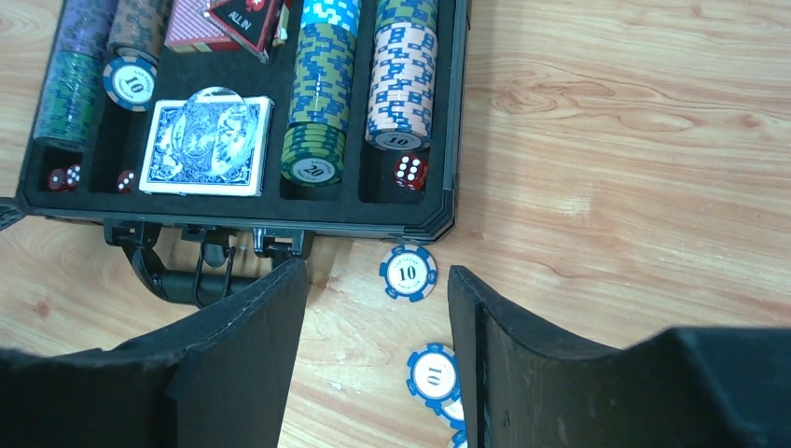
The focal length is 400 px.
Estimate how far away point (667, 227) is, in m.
0.248
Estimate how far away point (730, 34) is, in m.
0.260
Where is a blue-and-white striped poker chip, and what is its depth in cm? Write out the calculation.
Location: (432, 378)
Endpoints: (427, 344), (436, 412)
Span in pixels = √((436 − 427)² + (412 − 344)²) = 69 px
True span ≈ 4.2 cm
Distance = focal length × true span / span in pixels = 400 × 4.2 / 69 = 24.3 cm
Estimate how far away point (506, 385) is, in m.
0.071
